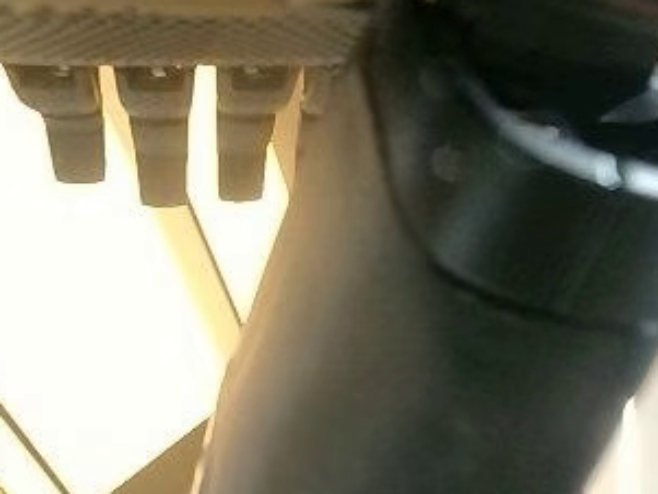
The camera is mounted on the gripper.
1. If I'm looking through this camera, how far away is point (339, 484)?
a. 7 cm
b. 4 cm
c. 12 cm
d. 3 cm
a
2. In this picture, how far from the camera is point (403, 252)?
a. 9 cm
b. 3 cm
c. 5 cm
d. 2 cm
c
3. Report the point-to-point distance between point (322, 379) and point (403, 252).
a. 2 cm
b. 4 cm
a
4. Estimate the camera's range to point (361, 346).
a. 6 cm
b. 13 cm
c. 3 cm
a
